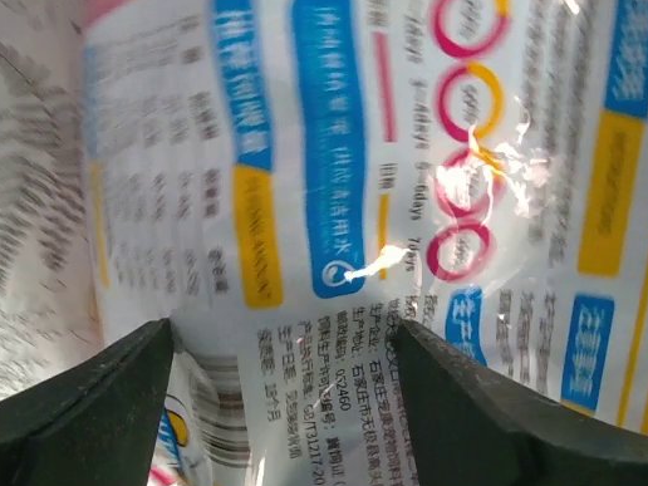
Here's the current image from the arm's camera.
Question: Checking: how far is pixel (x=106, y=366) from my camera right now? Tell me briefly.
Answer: The z-distance from the camera to pixel (x=106, y=366) is 10 centimeters.

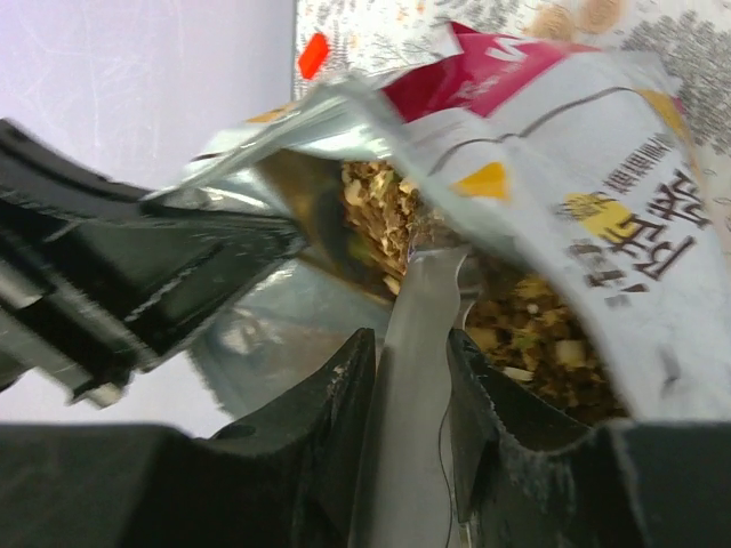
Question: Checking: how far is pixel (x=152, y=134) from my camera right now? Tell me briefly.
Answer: The z-distance from the camera to pixel (x=152, y=134) is 66 centimeters.

